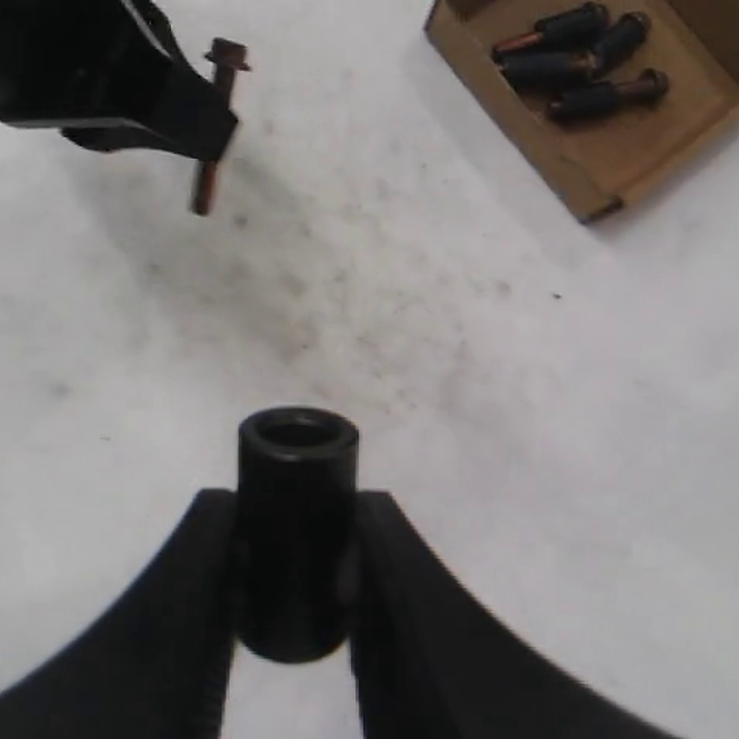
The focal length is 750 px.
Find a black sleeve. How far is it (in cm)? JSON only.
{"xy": [297, 470], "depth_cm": 10.3}
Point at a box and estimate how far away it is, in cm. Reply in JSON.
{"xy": [544, 147], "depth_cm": 42.8}
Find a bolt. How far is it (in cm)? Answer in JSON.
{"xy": [207, 188], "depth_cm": 34.6}
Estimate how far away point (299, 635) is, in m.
0.110
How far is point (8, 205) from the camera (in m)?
0.409
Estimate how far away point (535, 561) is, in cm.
40.5
